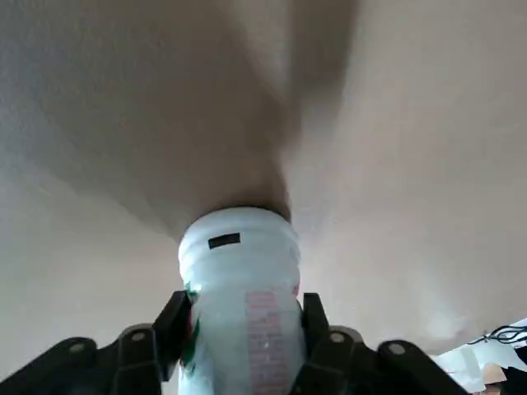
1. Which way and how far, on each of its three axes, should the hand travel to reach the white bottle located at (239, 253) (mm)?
left: 3 mm / up: 30 mm / back: 13 mm
